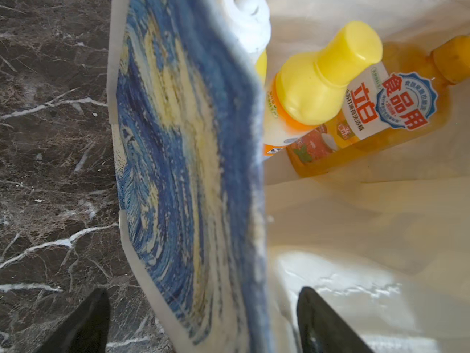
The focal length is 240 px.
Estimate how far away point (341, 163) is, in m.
0.338
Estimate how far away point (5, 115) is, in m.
0.299
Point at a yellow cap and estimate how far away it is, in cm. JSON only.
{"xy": [460, 58], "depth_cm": 20.6}
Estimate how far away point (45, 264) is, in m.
0.269
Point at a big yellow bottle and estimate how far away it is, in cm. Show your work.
Location: (397, 103)
Edges: (409, 44), (440, 126)
Size in pixels = sqrt((440 - 409)^2 + (126 - 44)^2) = 88 px
Physical size: about 8.1 cm
Depth = focal length * physical size / size in pixels = 240 * 8.1 / 88 = 22.1 cm
